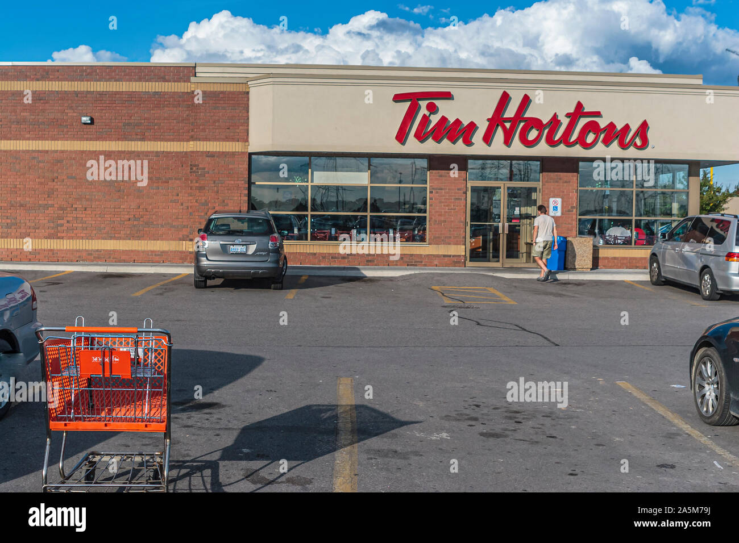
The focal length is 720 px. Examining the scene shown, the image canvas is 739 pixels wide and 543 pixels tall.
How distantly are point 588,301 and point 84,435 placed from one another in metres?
11.4

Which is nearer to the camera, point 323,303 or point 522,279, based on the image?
point 323,303

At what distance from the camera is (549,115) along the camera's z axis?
20672 millimetres

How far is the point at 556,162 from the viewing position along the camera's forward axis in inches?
836

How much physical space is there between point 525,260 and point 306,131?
7.48 m

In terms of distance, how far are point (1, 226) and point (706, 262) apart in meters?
18.9

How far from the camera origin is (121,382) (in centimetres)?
450

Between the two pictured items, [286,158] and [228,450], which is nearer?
[228,450]

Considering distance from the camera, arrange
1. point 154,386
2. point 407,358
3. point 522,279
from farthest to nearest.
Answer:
point 522,279
point 407,358
point 154,386

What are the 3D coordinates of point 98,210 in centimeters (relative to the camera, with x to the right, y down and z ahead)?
(-795, -179, 2097)

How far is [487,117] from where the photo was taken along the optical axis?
2058cm

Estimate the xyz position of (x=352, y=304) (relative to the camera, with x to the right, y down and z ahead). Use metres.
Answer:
(-0.33, 0.63, 13.72)

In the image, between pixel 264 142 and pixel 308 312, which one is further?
pixel 264 142

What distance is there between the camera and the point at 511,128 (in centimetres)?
2058

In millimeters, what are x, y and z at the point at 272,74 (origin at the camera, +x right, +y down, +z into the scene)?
(-2754, -5613, 20344)

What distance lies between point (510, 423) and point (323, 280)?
11735 mm

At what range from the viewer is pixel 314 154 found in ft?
69.3

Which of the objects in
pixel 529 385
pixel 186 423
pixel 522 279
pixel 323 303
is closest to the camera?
pixel 186 423

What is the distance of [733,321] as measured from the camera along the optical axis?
237 inches

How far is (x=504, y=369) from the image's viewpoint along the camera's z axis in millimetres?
8234

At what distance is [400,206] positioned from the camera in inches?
837

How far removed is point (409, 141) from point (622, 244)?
286 inches
